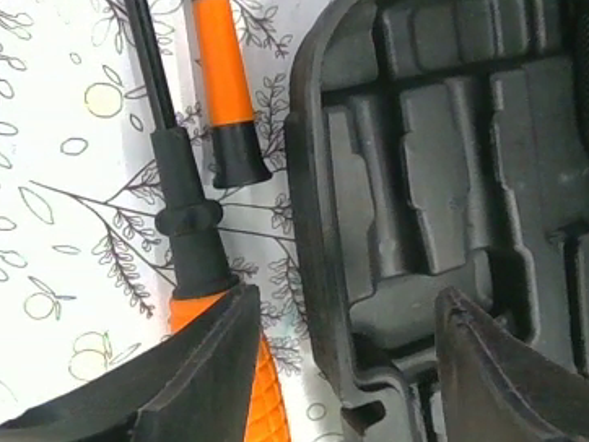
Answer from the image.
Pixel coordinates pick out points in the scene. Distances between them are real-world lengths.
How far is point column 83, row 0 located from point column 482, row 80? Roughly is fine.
11 centimeters

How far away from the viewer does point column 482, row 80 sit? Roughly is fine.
17 centimeters

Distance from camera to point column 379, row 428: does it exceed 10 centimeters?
Yes

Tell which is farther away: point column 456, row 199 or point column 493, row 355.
Point column 456, row 199

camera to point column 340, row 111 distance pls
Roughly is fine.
16 centimeters

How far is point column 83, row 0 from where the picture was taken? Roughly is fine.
16 centimeters

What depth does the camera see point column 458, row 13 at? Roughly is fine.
18 centimeters

